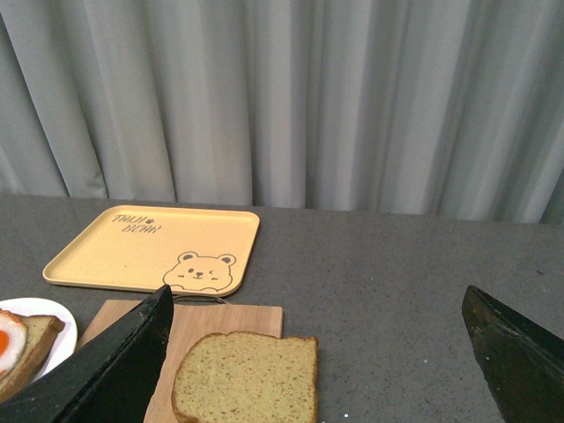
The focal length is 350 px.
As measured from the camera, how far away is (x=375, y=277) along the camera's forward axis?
1.766 ft

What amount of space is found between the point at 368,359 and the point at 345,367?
31 millimetres

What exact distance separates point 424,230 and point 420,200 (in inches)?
2.74

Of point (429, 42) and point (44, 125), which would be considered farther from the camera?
point (44, 125)

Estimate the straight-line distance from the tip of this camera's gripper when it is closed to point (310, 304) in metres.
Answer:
0.40

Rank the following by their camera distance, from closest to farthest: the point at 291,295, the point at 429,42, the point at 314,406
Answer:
the point at 314,406 < the point at 291,295 < the point at 429,42

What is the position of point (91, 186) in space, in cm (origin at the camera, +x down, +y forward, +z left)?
(-6.3, 74.4, 40.8)

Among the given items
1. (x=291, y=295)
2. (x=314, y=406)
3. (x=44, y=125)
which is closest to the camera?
(x=314, y=406)

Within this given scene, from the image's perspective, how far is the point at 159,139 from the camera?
2.217 feet

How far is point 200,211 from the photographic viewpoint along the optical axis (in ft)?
2.30

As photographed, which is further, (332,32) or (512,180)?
(512,180)

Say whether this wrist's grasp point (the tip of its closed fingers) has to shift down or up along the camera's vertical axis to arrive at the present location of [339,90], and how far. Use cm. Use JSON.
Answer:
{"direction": "up", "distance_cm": 24.4}

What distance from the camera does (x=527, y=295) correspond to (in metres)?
0.50

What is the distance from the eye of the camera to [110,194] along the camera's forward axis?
0.77 m

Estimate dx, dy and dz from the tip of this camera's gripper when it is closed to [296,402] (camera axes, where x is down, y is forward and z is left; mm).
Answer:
(158, 238, -6)

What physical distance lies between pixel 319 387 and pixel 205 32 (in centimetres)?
53.4

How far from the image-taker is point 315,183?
72.1 cm

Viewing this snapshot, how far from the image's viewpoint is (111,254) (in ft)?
1.93

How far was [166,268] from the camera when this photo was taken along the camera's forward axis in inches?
21.92

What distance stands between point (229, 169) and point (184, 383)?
422 millimetres

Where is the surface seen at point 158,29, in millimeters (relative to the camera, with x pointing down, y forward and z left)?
(-313, 584, 208)

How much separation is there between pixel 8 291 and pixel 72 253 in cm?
10.2

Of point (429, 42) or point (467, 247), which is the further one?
point (467, 247)

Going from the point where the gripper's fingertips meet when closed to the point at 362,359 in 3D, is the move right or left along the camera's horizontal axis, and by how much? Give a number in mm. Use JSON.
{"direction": "right", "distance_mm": 86}

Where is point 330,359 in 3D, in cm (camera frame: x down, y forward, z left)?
(16.9, 41.3, -5.6)

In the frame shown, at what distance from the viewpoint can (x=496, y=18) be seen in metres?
0.56

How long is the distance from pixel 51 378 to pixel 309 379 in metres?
0.33
